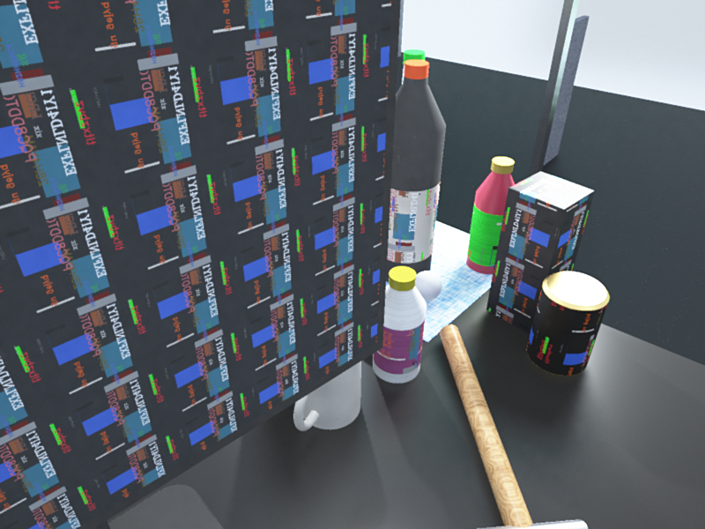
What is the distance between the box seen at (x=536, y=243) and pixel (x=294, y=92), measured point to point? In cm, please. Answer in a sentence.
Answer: The distance is about 43.9 centimeters.
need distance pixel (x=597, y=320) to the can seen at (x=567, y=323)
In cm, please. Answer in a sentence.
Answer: It's about 3.5 centimeters.
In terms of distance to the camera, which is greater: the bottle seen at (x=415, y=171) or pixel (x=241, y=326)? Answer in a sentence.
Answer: It's the bottle seen at (x=415, y=171).
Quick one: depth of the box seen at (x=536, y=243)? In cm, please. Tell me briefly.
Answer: 67.9 centimeters.
